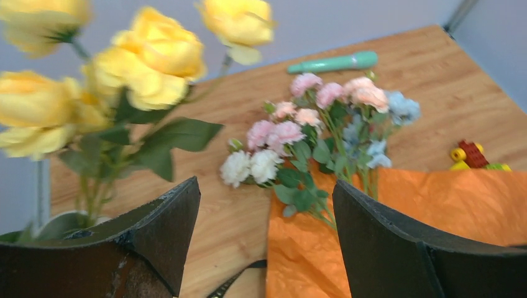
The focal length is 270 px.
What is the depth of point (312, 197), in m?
0.49
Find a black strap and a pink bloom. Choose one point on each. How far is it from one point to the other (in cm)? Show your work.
Black strap: at (260, 264), depth: about 48.2 cm
Pink bloom: at (306, 81), depth: about 60.6 cm
Offset in the image plane: about 37.6 cm
Depth offset = 60.6 - 48.2 = 12.4 cm
Total distance = sqrt(offset in the image plane^2 + depth offset^2) = sqrt(37.6^2 + 12.4^2) = 39.6 cm
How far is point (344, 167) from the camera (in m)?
0.55
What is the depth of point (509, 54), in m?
0.73
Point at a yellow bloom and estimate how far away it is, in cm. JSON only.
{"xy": [237, 18], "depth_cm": 18.2}
